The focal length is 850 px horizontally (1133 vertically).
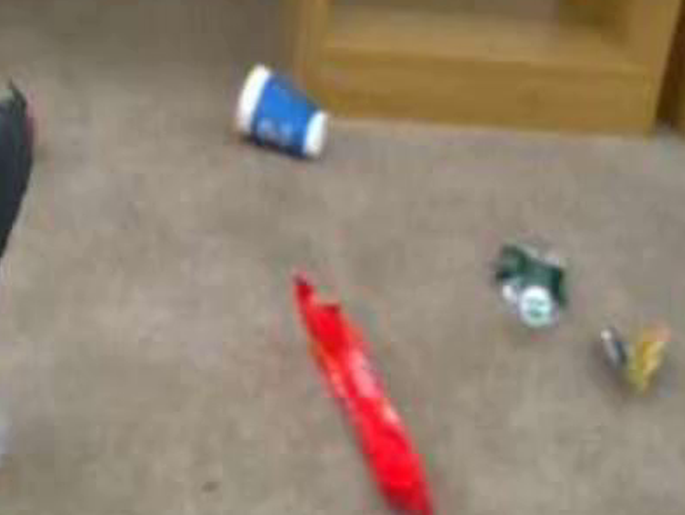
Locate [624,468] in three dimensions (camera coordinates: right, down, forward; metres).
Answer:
(0.268, 0.148, 0.838)

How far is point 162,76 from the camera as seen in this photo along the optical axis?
1290 millimetres

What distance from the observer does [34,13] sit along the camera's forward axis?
1.39 m

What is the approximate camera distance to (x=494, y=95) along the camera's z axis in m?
1.30

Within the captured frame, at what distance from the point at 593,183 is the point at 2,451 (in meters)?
0.86

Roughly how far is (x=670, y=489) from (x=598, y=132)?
630 millimetres

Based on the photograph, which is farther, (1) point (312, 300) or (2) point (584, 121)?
(2) point (584, 121)

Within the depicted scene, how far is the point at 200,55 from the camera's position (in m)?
1.37

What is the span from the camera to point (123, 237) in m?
0.98

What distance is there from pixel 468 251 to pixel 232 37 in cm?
58.0

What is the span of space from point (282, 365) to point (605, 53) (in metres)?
0.78

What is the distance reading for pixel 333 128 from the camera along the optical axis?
1.25 metres

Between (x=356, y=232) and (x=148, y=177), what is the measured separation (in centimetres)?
27.3

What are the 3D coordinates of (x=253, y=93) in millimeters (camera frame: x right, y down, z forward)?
(-124, -171, 1146)

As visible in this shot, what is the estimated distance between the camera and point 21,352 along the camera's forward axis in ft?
2.69

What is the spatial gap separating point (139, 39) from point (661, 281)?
845 millimetres

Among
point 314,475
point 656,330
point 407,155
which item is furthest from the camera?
point 407,155

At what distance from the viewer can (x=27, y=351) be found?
2.702 ft

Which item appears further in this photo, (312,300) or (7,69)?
(7,69)

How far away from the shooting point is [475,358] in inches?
36.29

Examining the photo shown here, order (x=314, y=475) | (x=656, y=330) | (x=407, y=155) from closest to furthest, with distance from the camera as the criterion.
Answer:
(x=314, y=475) < (x=656, y=330) < (x=407, y=155)

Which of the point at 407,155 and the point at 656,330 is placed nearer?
the point at 656,330

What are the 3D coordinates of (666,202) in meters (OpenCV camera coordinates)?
(0.467, -0.063, 1.241)
